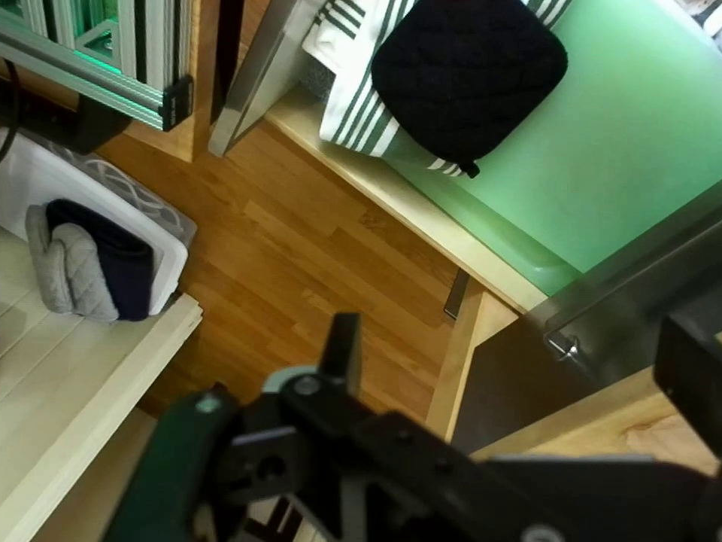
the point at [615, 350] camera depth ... 0.41 m
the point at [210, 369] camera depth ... 2.22 m
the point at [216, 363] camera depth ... 2.18 m
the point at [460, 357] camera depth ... 0.65 m
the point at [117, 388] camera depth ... 1.69 m
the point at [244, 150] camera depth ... 1.43 m
